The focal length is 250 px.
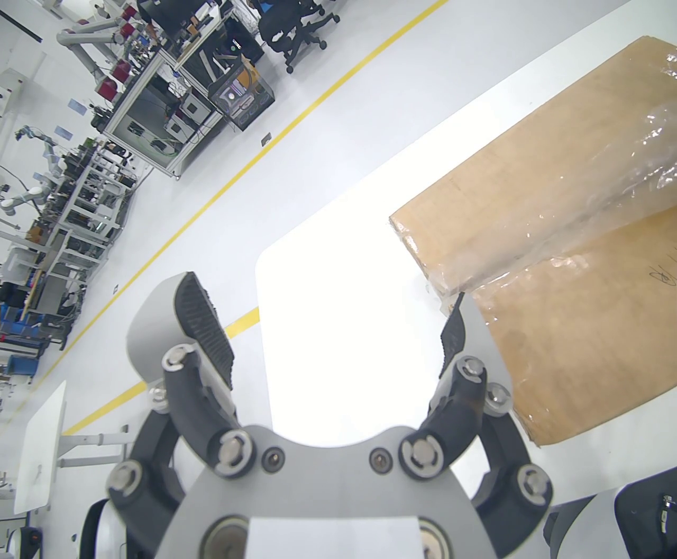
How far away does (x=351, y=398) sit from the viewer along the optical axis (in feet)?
1.354

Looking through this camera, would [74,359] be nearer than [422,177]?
No

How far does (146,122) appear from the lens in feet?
9.112

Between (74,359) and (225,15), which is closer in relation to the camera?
(225,15)

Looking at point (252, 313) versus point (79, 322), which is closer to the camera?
point (252, 313)

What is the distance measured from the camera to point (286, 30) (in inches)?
92.67

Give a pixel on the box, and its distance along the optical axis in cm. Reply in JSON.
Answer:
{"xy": [555, 318], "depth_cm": 18.0}

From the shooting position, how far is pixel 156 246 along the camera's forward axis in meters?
2.877

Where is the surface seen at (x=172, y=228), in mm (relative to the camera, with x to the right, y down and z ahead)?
(-1762, -605, 2787)

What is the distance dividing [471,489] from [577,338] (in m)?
0.243

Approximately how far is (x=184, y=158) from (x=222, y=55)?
126.3 centimetres

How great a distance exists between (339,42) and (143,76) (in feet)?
6.462

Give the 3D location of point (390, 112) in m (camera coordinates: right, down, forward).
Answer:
(0.375, -1.048, 1.522)

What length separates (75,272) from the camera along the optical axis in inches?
163.89

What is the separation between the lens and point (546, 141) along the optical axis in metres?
0.222

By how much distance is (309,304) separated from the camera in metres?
0.530

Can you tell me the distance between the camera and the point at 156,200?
11.508ft

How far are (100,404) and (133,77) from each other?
11.060 feet
